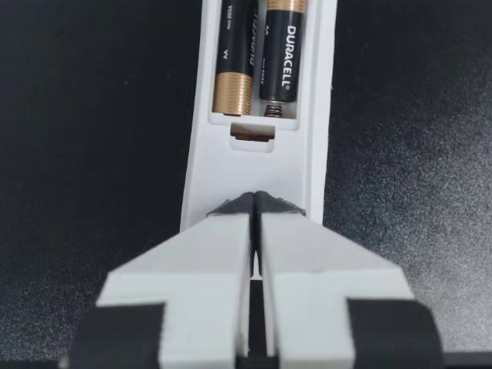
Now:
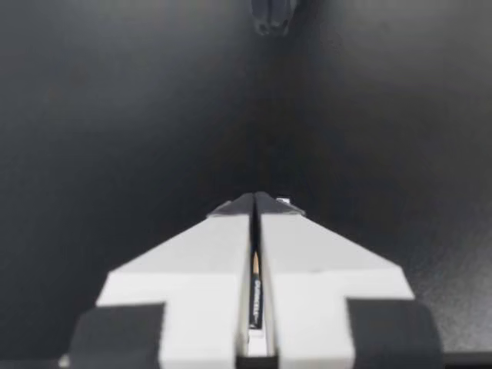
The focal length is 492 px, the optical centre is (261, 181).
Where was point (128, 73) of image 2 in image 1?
out of view
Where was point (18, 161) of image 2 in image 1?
out of view
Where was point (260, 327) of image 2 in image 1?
[292, 116]
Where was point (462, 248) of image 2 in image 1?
out of view
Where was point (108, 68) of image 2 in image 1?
out of view
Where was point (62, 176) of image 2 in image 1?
out of view
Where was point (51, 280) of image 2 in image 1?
out of view
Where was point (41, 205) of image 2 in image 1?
out of view
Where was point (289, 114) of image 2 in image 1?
out of view
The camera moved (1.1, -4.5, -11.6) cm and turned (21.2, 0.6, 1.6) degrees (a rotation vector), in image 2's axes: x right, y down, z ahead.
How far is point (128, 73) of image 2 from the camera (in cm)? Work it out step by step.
In image 1: out of view, so can't triangulate
Estimated depth ~ 39.4 cm
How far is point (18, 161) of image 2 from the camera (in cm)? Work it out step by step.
In image 1: out of view, so can't triangulate
Estimated depth ~ 35.7 cm
